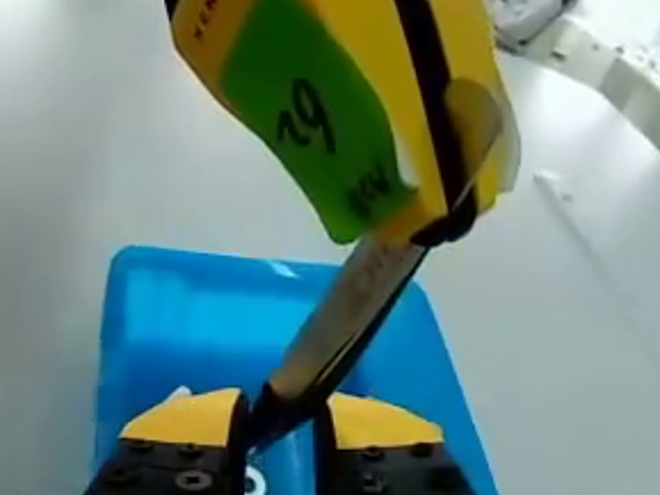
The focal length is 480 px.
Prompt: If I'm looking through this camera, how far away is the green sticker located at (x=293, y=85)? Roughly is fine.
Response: The distance between the lens and the green sticker located at (x=293, y=85) is 6 cm.

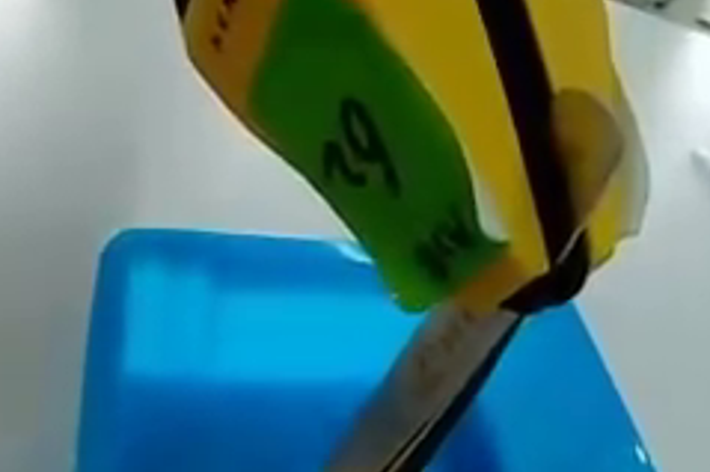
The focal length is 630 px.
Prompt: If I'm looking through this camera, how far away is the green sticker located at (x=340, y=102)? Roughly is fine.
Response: The distance between the lens and the green sticker located at (x=340, y=102) is 5 cm.

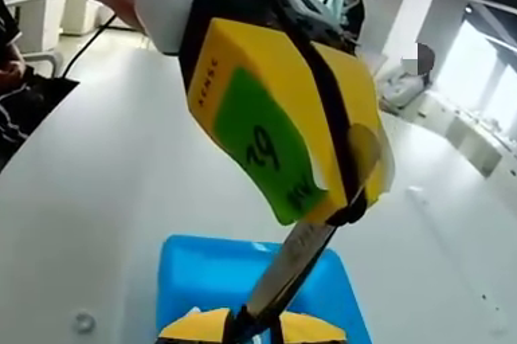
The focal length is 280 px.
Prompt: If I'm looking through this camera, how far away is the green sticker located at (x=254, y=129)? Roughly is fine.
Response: The distance between the lens and the green sticker located at (x=254, y=129) is 6 cm.

